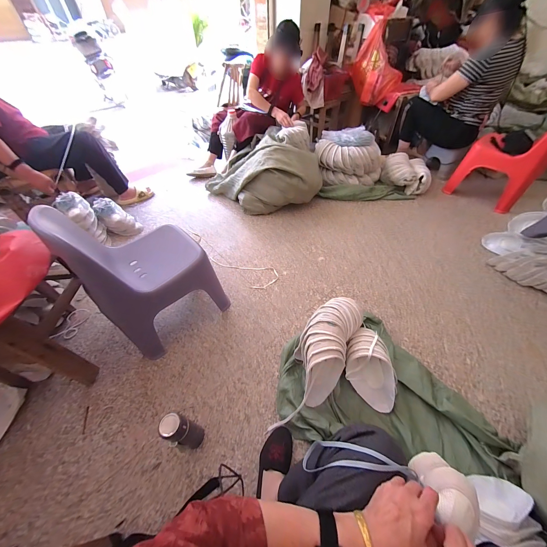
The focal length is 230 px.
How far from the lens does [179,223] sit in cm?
153.7

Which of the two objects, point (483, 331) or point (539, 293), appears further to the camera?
point (539, 293)

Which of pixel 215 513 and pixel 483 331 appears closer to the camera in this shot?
pixel 215 513

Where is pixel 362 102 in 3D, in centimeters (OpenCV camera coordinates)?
(78.6, -150.4, 205.4)

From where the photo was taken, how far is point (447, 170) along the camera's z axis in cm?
191.0

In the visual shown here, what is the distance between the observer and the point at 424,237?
4.747 ft

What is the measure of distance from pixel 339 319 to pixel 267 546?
659 mm

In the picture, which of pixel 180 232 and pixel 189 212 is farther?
pixel 189 212

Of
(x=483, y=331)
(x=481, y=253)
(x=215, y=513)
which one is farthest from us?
(x=481, y=253)

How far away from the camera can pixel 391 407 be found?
32.10 inches

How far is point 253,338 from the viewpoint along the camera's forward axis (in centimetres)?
101.7

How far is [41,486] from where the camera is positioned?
685mm

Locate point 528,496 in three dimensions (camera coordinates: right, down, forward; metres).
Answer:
(0.706, 0.616, 0.647)

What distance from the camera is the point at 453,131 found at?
173.1cm

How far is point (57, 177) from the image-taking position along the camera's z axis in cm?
134.7

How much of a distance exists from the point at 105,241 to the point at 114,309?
2.552 ft

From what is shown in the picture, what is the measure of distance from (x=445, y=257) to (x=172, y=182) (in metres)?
2.04

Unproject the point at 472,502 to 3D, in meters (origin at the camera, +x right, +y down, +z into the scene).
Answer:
(0.309, 0.355, 0.363)

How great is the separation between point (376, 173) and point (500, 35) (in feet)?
2.92

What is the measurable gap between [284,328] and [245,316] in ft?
0.64

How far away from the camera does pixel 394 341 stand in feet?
3.34

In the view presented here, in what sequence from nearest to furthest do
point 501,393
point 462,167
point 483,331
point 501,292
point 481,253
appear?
1. point 501,393
2. point 483,331
3. point 501,292
4. point 481,253
5. point 462,167

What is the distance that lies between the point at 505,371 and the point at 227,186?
5.892 ft
